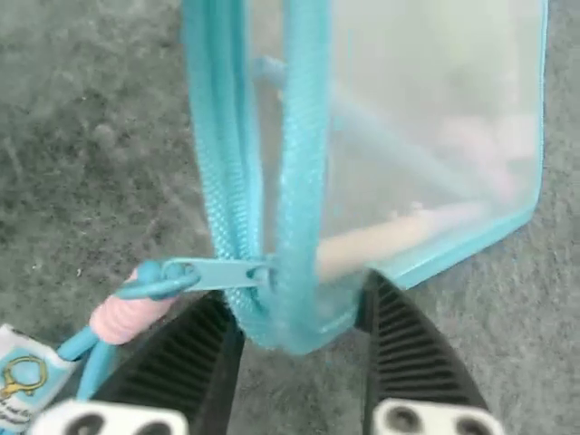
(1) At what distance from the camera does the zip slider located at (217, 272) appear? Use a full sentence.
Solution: The zip slider located at (217, 272) lies at roughly 103 millimetres from the camera.
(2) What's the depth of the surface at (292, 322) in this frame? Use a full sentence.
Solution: Looking through the camera, the surface at (292, 322) is about 118 millimetres away.
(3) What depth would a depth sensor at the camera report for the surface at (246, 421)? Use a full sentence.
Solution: From the lens, the surface at (246, 421) is about 165 millimetres away.
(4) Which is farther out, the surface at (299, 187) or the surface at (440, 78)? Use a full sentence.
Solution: Between the surface at (299, 187) and the surface at (440, 78), the greater distance from the camera belongs to the surface at (440, 78).
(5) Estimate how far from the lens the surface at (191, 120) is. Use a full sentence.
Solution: The distance between the lens and the surface at (191, 120) is 168 millimetres.
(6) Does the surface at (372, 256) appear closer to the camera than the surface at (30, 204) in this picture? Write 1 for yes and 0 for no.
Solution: 0
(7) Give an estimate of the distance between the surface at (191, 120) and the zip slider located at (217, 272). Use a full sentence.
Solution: distance from the surface at (191, 120) to the zip slider located at (217, 272) is roughly 88 millimetres
